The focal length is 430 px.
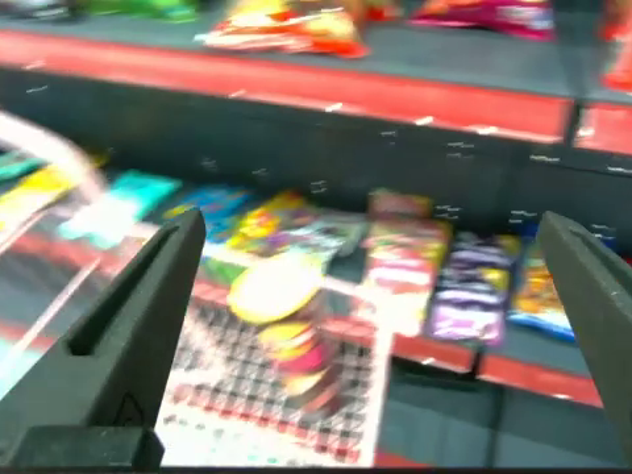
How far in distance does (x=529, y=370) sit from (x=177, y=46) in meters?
0.654

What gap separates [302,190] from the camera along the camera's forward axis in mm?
964

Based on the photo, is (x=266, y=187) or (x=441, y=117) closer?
(x=441, y=117)

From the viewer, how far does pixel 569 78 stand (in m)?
0.391

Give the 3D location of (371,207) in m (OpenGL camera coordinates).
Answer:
(0.119, 0.063, -0.917)

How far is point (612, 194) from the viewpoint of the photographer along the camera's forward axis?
0.711 meters

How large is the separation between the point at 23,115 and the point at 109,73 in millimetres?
753

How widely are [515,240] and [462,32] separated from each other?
1.406ft

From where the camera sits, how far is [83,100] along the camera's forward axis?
1026mm

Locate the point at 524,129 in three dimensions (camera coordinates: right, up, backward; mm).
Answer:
(194, 100, -391)

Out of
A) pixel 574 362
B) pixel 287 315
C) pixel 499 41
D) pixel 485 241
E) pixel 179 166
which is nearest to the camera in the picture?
pixel 287 315

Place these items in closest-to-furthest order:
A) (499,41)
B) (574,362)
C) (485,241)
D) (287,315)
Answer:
(287,315)
(499,41)
(574,362)
(485,241)

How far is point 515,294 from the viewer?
704mm

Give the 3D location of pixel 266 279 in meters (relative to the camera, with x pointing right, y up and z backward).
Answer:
(-0.043, -0.038, -0.384)

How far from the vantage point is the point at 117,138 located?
107.1 cm

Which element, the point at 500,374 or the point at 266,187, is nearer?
the point at 500,374

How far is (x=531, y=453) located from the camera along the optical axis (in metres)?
0.907

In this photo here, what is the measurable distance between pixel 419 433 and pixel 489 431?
15.8cm

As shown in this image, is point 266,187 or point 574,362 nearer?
point 574,362

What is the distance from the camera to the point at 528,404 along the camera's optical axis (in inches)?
38.37

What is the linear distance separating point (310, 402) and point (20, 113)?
3.651ft

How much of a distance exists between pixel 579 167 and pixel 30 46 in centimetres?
84.7

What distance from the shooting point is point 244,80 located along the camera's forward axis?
49.0 cm
